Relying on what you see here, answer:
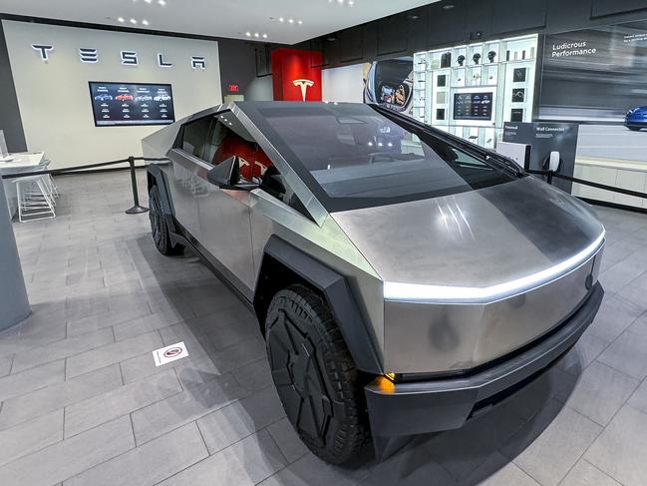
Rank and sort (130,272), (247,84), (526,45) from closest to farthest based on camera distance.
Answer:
(130,272) → (526,45) → (247,84)

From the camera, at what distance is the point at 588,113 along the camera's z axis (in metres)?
5.50

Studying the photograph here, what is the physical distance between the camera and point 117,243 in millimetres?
4141

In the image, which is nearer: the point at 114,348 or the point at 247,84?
the point at 114,348

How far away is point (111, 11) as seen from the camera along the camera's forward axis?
725 centimetres

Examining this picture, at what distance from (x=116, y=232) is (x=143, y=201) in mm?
1799

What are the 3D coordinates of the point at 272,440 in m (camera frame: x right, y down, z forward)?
(-0.19, 0.75, 1.55)

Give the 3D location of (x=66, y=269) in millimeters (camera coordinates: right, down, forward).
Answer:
(-2163, 226, 3449)

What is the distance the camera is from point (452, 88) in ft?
24.3

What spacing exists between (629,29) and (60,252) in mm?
6882

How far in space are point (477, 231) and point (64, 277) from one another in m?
3.24

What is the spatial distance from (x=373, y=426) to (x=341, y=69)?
32.7ft

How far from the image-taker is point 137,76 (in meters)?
9.55

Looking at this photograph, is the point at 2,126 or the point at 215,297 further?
the point at 2,126

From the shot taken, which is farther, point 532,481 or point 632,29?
point 632,29

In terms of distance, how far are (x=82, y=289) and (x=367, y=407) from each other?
2.66 m

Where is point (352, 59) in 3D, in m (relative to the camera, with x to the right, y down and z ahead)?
(0.66, -4.17, 9.33)

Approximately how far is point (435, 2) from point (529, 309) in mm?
7223

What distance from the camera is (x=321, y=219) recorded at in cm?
130

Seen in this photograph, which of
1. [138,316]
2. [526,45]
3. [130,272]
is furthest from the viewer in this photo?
[526,45]

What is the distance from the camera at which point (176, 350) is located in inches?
86.0

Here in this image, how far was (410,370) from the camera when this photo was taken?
1.09m

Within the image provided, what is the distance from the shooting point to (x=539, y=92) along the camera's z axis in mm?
6047
